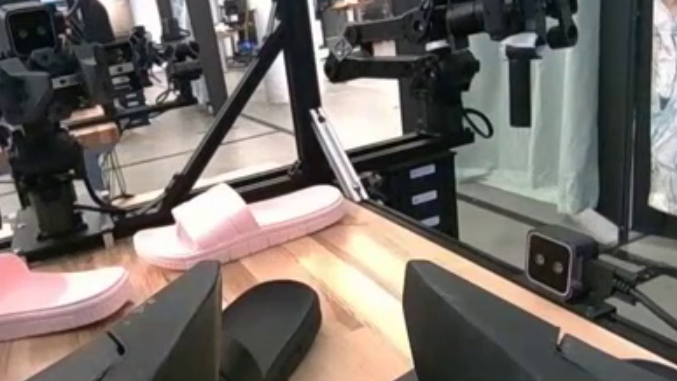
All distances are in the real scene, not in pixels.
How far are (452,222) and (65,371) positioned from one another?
0.94 meters

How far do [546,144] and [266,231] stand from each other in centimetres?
273.9

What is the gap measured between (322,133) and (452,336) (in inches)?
28.38

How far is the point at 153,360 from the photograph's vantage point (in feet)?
0.21

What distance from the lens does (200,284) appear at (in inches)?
3.50

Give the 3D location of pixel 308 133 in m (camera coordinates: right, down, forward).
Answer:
(-0.045, -0.082, 0.816)

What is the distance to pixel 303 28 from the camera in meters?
0.77

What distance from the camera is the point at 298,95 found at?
0.80 metres

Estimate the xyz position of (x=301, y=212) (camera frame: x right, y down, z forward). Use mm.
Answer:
(-46, 26, 680)

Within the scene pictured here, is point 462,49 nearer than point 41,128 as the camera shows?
No

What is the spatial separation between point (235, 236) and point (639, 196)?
7.739 feet

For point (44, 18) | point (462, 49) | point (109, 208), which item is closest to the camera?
point (44, 18)

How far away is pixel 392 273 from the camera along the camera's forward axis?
1.822ft

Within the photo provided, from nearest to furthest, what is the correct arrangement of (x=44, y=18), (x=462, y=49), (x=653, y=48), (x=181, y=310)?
(x=181, y=310) < (x=44, y=18) < (x=462, y=49) < (x=653, y=48)

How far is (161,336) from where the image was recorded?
2.72 inches

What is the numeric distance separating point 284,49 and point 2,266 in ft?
1.47

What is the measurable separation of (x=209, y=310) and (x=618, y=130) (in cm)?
278.1

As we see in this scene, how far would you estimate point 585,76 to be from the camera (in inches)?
104.00

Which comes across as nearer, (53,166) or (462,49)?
(53,166)

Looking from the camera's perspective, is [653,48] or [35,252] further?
[653,48]

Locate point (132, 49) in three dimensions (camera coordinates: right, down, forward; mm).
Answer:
(-222, -151, 587)

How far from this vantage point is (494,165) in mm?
3550

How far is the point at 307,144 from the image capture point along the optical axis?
0.82 m
